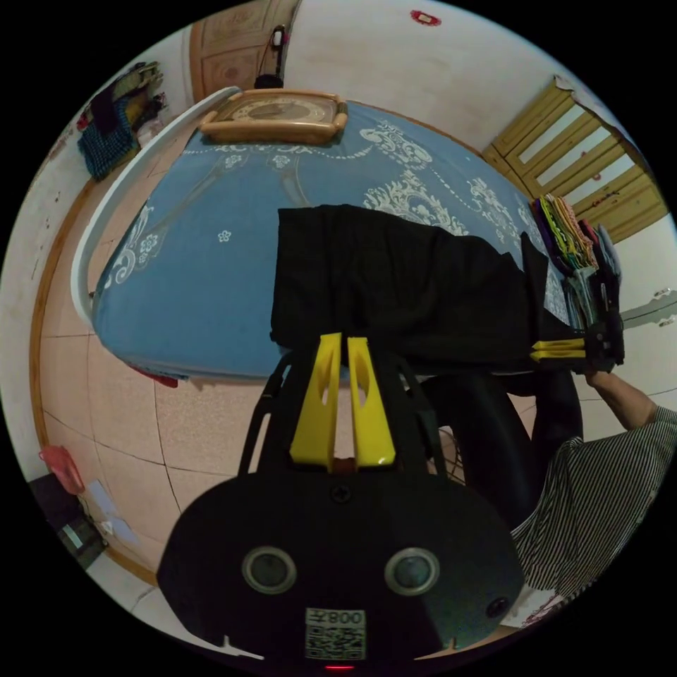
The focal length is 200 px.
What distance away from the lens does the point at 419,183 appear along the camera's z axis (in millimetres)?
529

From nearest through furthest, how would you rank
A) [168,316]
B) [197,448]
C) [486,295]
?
[168,316], [486,295], [197,448]

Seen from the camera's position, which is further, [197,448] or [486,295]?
[197,448]

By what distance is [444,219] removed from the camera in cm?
52.7

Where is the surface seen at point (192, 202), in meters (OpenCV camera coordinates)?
(-0.380, -0.363, 0.340)

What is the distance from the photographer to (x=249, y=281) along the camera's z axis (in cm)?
35.8

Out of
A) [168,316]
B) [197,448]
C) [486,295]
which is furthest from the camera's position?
[197,448]

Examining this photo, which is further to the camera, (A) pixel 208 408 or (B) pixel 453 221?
(A) pixel 208 408

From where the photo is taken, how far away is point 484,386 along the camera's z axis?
0.434 m

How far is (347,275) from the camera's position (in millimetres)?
387

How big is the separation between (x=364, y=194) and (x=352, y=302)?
0.352 metres

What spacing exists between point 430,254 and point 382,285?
16.9 cm

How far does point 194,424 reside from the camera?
2.794ft

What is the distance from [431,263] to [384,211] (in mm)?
203

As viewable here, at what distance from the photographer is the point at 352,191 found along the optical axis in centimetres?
45.4

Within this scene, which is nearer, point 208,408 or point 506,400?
point 506,400

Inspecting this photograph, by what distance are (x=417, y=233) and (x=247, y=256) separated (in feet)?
1.331

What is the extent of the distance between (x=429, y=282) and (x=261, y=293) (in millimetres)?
356

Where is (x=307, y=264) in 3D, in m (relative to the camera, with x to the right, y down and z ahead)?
(-0.064, -0.156, 0.363)

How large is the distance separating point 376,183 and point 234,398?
3.681 feet

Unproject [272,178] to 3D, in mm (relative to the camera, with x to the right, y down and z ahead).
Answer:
(-184, -447, 402)

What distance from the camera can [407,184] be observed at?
51.5cm

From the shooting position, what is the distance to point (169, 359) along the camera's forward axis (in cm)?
31.3
